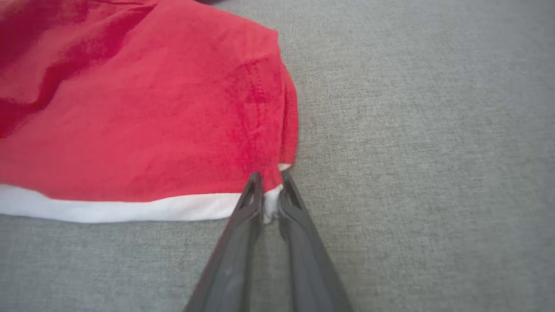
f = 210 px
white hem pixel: column 129, row 210
